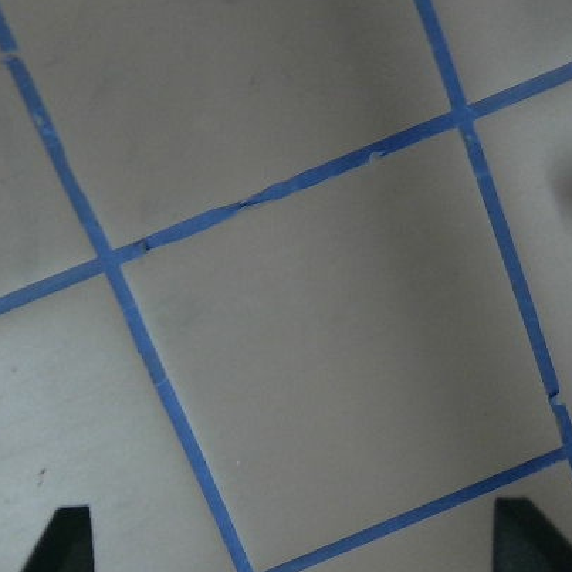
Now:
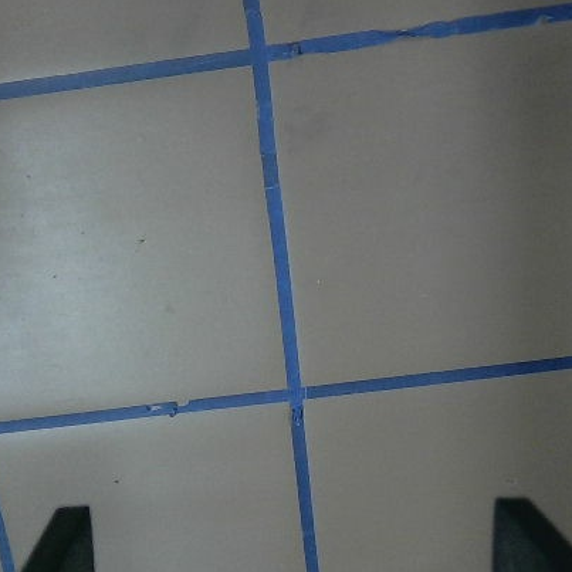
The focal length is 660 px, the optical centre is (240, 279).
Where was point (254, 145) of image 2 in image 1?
[130, 347]
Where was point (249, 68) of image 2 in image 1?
[102, 276]
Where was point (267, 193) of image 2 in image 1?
[158, 390]
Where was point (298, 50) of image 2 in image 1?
[146, 246]
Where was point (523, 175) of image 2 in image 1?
[407, 302]
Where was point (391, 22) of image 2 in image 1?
[229, 196]
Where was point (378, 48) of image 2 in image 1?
[225, 223]
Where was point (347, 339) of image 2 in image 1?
[285, 513]
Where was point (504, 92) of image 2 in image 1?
[362, 231]
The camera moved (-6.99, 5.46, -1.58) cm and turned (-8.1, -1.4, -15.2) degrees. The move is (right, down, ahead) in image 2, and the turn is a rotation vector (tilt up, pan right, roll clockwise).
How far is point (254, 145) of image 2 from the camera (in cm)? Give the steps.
In image 1: (130, 347)
Lens distortion: small
Corrected for the turn = (130, 347) rotated by (8.1, 1.4, 15.2) degrees = (145, 226)
Shift in x = 145 − 254 = -109 px
Pixels from centre = 145 − 240 = -95 px
Depth = (focal length × move right − pixels from centre × move ahead) / shift = (660 × (-6.99) − (-95) × (-1.58)) / (-109) = (-4613.4 − 150.1) / (-109) = -4763.5 / (-109) = 43.7 cm
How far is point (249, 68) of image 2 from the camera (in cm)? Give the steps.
In image 1: (102, 276)
Lens distortion: small
Corrected for the turn = (102, 276) rotated by (8.1, 1.4, 15.2) degrees = (135, 149)
Shift in x = 135 − 249 = -114 px
Pixels from centre = 135 − 240 = -105 px
Depth = (focal length × move right − pixels from centre × move ahead) / shift = (660 × (-6.99) − (-105) × (-1.58)) / (-114) = (-4613.4 − 165.9) / (-114) = -4779.3 / (-114) = 41.9 cm
